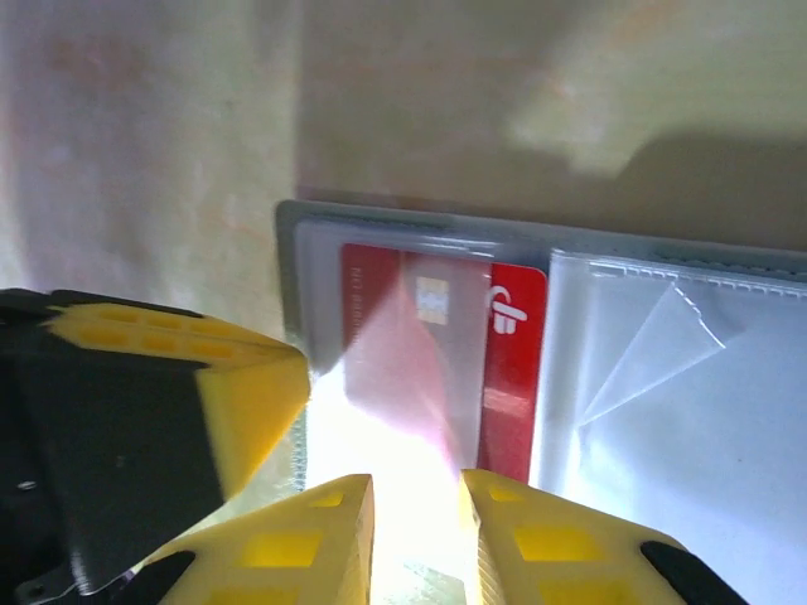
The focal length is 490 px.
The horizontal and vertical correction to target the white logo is 0.02 metres to the right and 0.03 metres up.
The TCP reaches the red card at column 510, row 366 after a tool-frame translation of 0.02 metres to the right, 0.01 metres up and 0.02 metres forward.
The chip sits 0.04 metres from the gripper's fingertips.
